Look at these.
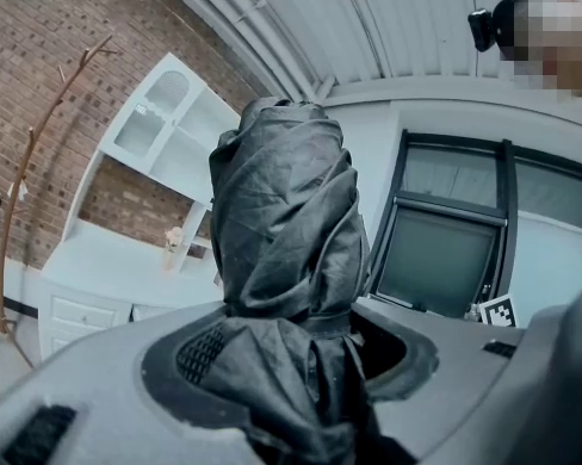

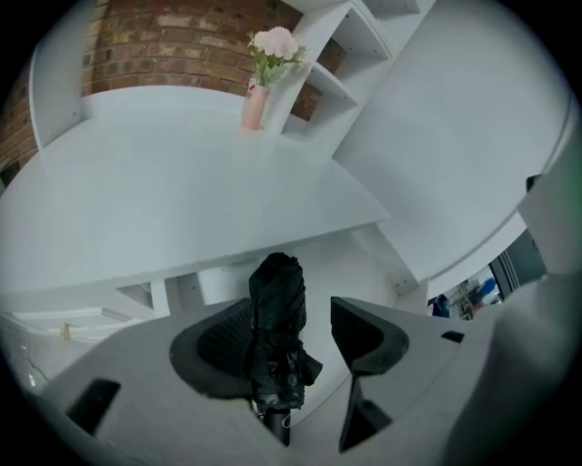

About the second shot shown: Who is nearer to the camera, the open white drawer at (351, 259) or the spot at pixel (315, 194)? the spot at pixel (315, 194)
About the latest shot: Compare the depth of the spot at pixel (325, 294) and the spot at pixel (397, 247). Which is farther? the spot at pixel (397, 247)
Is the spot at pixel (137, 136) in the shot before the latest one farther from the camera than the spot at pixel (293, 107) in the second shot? yes
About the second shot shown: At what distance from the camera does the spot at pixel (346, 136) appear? 76.3 cm
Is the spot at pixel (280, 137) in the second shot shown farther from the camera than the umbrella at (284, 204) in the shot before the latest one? yes
